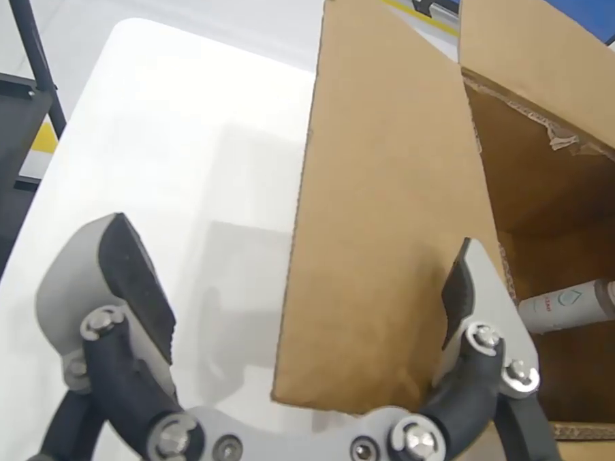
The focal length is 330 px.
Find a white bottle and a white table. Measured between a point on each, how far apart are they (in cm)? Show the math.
White bottle: pixel (579, 301), depth ≈ 28.6 cm
White table: pixel (152, 136), depth ≈ 30.1 cm
Gap in the image plane ≈ 42.2 cm
Depth gap = 30.1 − 28.6 = 1.5 cm
Total distance = √(gap in the image plane² + depth gap²) = √(42.2² + 1.5²) = 42.2 cm
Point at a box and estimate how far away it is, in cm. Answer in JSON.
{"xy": [390, 169], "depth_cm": 14.4}
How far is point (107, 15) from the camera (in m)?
1.198
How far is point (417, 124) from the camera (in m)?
0.166
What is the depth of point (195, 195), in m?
0.292
